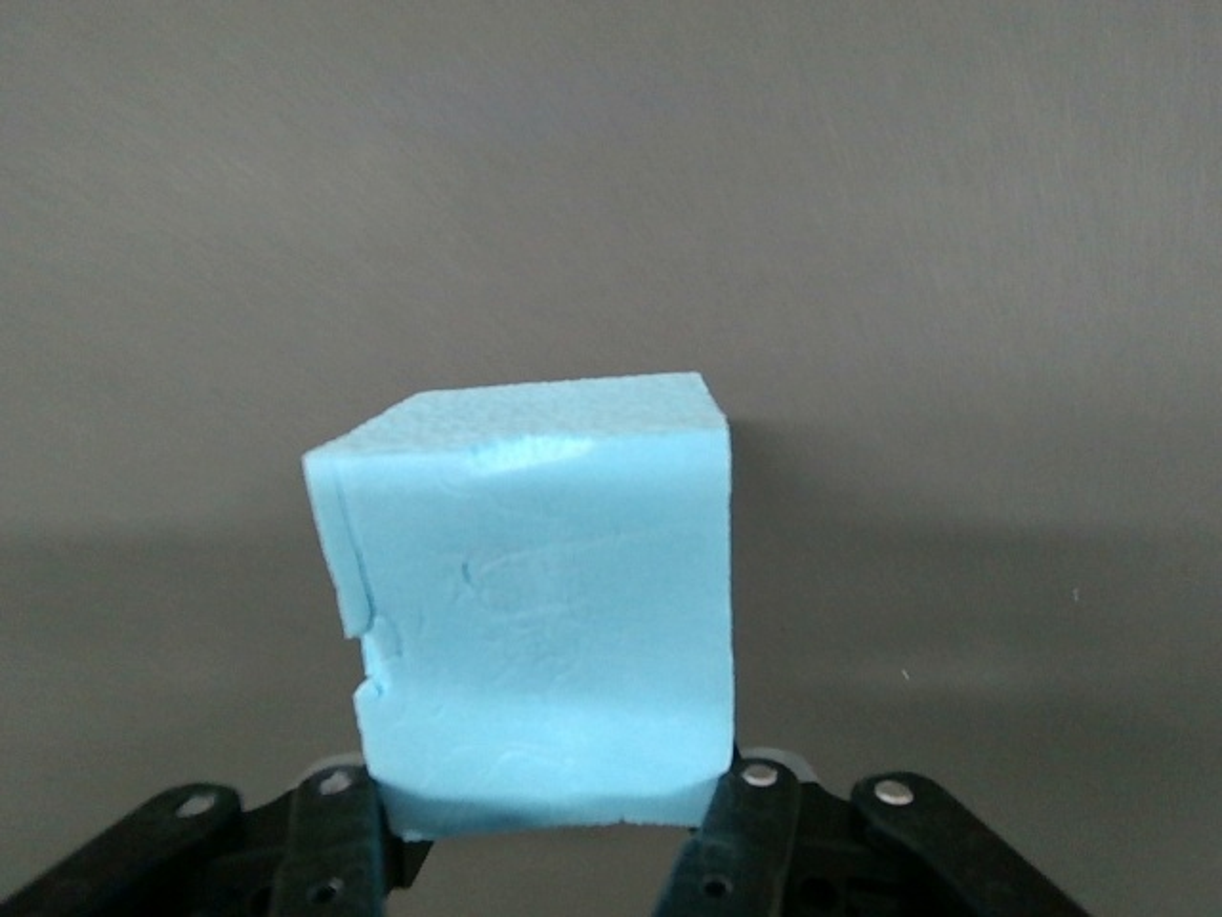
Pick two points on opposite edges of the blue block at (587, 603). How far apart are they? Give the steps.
True span ≈ 5.1 cm
Edge pixels: (342, 616), (728, 597)
Span in the image = sqrt((728 - 342)^2 + (616 - 597)^2) = 386 px
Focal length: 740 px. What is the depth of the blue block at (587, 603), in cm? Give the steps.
Distance from the camera = focal length * true span / span in the image = 740 * 5.1 / 386 = 9.8 cm
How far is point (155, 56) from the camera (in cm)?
18.9
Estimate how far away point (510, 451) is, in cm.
9.1
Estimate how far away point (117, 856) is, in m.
0.097
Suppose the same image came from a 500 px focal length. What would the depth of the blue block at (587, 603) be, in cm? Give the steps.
Distance from the camera = focal length * true span / span in the image = 500 * 5.1 / 386 = 6.6 cm
